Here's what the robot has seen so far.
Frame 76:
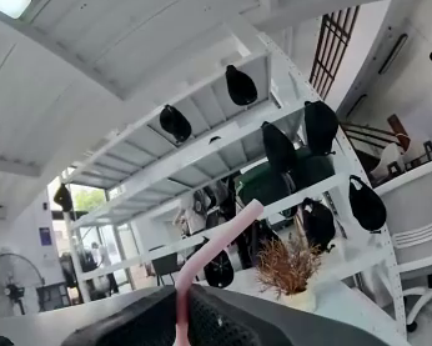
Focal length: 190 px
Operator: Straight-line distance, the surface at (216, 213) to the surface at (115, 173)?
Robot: 1.06 m
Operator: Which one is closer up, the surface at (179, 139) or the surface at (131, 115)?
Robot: The surface at (179, 139)
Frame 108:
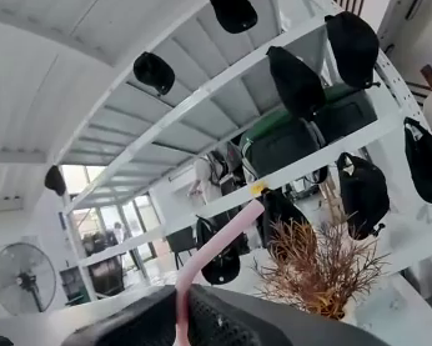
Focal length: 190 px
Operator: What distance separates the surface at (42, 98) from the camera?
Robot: 1.55 m
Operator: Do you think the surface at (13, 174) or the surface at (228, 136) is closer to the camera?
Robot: The surface at (228, 136)
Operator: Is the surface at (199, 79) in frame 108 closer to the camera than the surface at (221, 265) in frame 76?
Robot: No
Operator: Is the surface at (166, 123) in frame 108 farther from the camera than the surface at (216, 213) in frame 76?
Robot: No
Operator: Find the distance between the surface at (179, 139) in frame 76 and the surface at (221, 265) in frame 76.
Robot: 0.73 m
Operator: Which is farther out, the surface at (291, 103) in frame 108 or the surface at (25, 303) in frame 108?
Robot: The surface at (25, 303) in frame 108
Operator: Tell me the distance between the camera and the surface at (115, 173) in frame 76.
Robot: 1.63 m
